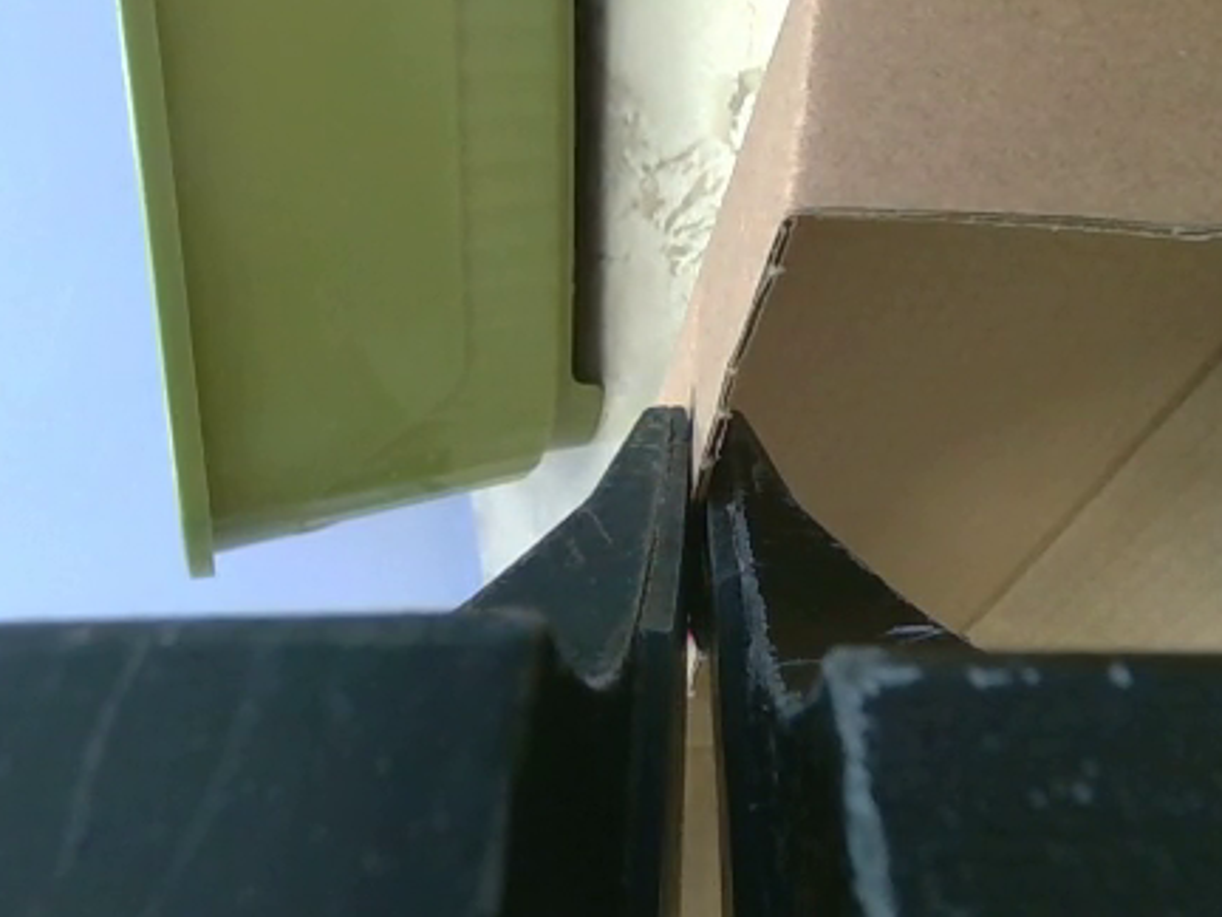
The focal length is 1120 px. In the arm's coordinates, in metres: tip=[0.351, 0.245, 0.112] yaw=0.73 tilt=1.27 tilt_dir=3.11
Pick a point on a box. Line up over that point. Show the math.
Box: at (1048, 312)
Going straight down, the gripper lands at: (992, 399)
Error right in the picture ≈ 0.009 m
Error up in the picture ≈ 0.015 m
Picture right, in the arm's axes = (cos(yaw), sin(yaw)) = (cos(0.73), sin(0.73)) = (0.745, 0.667)
Picture up, in the arm's axes = (-sin(yaw), cos(yaw)) = (-0.667, 0.745)
Move = error right × picture right + error up × picture up = 0.009 × (0.745, 0.667) + 0.015 × (-0.667, 0.745) = (-0.003, 0.017) m
Goal = tip + move = (0.351, 0.245) + (-0.003, 0.017) = (0.348, 0.262) m
Length of the move = √((-0.003)² + 0.017²) = 0.017 m
Lined up already (within 0.02 m)? 0.017 < 0.02, so yes
